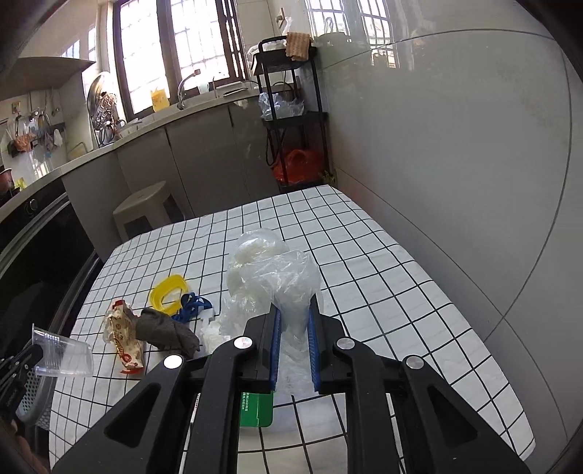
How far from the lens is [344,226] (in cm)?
41.5

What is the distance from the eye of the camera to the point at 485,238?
0.253 metres

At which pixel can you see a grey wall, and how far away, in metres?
[456,164], 0.275 metres

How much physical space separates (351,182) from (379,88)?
1.212 feet

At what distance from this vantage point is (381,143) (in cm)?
47.4

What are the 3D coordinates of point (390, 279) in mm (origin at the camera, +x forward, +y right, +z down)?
(291, 135, 42)

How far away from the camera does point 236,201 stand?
1229 millimetres

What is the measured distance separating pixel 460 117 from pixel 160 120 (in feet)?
4.011

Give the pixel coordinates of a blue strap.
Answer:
[193, 305]

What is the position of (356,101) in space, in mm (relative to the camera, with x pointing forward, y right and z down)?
(502, 174, -406)

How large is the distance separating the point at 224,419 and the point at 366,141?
2.097ft

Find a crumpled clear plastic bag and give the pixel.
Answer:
(273, 277)

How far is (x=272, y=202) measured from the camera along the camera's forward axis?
1.769 ft

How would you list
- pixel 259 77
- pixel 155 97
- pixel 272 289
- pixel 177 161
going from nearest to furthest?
pixel 272 289, pixel 259 77, pixel 177 161, pixel 155 97

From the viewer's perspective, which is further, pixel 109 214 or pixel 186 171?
pixel 186 171

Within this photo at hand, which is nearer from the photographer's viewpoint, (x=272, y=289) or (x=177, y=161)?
(x=272, y=289)

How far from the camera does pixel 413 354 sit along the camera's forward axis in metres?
0.203

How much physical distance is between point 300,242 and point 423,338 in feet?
0.844

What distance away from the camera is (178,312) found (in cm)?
28.7

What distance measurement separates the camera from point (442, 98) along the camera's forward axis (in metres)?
0.238
